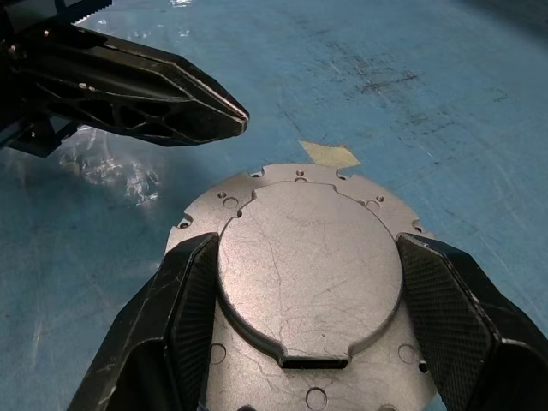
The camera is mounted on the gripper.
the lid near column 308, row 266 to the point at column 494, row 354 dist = 4.7 centimetres
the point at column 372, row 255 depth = 9.9 centimetres
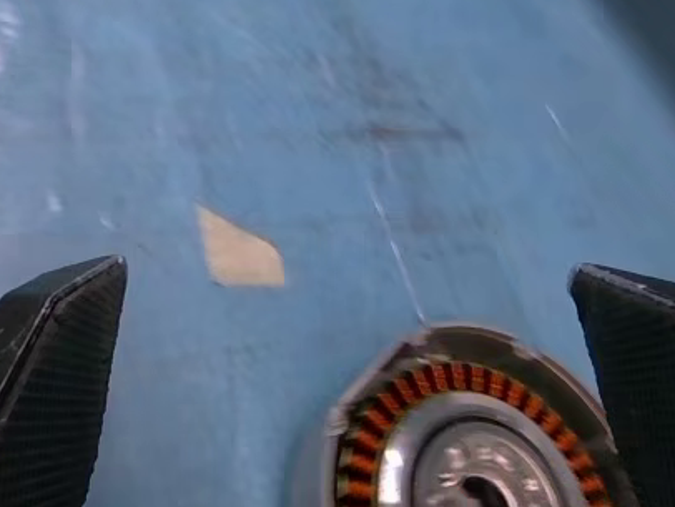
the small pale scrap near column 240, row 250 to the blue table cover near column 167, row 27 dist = 9.8 centimetres
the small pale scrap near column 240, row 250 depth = 20.4 centimetres
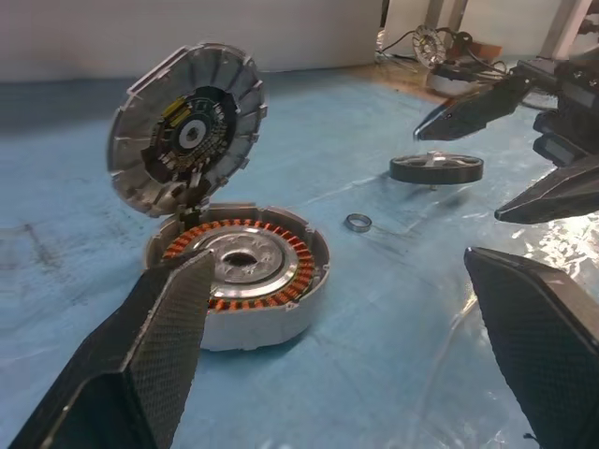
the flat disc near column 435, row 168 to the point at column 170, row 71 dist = 23.5 centimetres
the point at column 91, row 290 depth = 19.2 centimetres
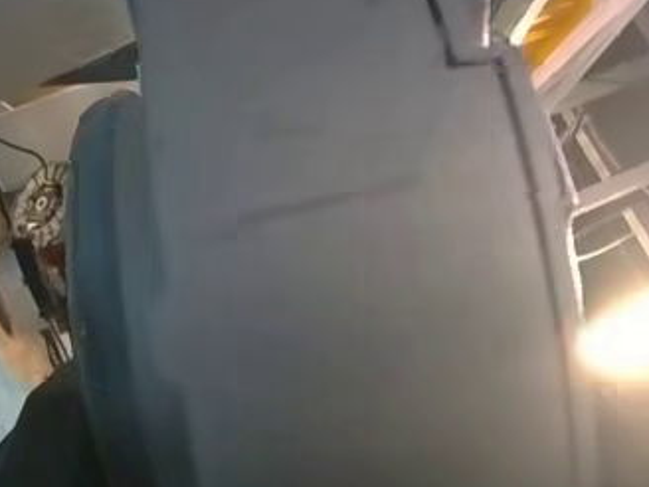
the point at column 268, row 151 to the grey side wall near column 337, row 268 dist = 1.2 centimetres
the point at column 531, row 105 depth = 7.0 centimetres
